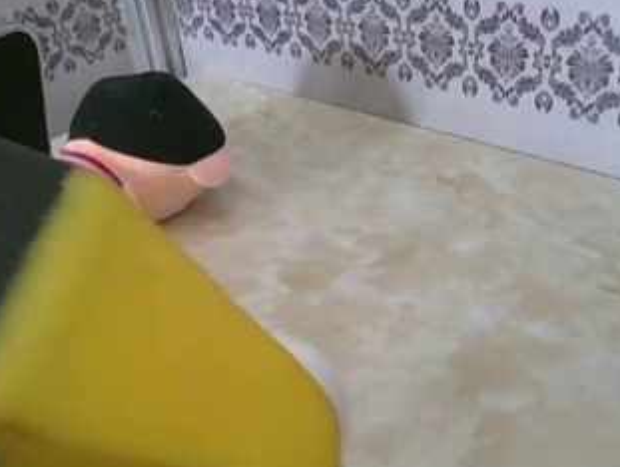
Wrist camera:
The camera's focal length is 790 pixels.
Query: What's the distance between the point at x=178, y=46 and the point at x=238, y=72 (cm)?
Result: 9 cm
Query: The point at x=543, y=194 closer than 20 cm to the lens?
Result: No
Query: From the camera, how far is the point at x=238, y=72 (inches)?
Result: 31 in
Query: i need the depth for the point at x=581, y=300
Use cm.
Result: 44 cm
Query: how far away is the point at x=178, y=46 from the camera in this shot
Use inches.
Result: 33 in
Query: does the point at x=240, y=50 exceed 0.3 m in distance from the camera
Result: Yes
